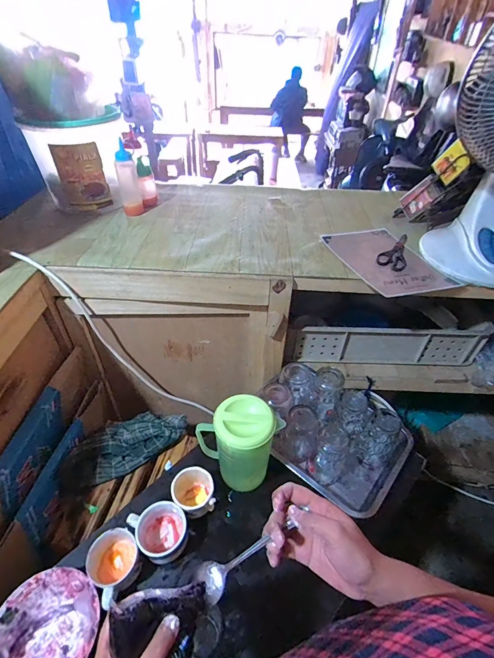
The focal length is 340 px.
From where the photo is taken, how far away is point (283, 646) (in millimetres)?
547

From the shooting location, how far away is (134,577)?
0.564 metres

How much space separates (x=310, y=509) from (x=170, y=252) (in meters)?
0.655

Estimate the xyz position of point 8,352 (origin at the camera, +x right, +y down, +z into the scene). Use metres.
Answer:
(-0.485, 0.047, 0.687)

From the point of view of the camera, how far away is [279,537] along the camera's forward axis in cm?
34.1

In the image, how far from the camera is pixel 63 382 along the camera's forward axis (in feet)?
2.739

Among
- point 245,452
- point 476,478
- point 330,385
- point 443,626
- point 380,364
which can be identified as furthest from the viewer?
point 476,478

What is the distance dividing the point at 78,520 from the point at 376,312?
945 millimetres

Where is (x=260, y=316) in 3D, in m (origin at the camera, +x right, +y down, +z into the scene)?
(0.036, -0.032, 0.869)

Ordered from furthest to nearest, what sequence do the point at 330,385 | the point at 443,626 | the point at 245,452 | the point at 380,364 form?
the point at 380,364
the point at 330,385
the point at 245,452
the point at 443,626

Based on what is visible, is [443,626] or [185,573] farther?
[185,573]

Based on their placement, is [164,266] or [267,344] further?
[267,344]

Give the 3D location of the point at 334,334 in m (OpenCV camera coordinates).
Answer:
(0.250, 0.015, 0.963)

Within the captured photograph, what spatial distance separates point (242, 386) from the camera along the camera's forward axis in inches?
42.01

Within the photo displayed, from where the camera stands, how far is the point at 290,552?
379 mm

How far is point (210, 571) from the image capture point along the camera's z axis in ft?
1.171

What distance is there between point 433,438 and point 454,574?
1.621ft

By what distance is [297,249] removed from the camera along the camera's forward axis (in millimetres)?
868

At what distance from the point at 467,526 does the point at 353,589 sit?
1545mm

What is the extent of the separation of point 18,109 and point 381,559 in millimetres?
1175

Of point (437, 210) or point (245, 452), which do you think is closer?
point (245, 452)

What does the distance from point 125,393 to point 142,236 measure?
59.8cm

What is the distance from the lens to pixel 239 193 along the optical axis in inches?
45.86
